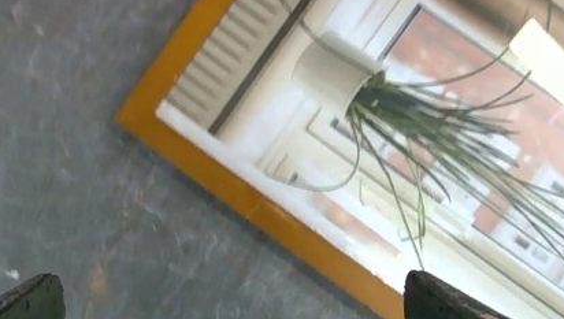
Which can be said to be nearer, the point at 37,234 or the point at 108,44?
the point at 37,234

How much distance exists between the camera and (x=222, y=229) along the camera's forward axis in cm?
40.7

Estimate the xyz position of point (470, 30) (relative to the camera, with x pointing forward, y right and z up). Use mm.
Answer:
(429, 129, 88)

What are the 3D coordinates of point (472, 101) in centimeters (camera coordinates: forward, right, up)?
(42.2, 13.0, 3.9)

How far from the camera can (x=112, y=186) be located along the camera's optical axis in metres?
0.41

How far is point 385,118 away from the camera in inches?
16.61

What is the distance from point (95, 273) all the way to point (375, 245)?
0.19 metres

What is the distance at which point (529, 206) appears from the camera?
0.41m

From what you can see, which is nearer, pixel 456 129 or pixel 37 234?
pixel 37 234

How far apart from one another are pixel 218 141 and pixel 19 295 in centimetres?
29.4

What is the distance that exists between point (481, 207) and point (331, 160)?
106 millimetres

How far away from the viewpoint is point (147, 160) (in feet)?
1.36

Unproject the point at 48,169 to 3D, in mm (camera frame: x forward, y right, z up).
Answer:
(404, -164, -7)

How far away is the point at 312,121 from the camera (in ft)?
1.38

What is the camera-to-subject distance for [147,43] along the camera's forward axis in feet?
1.43

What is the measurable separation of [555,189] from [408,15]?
0.16 meters

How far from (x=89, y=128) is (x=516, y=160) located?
0.974 ft

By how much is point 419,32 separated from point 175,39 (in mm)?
171

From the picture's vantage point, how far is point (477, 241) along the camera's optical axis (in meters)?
0.41

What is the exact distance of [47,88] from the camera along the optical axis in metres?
0.42

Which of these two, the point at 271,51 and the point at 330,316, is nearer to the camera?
the point at 330,316
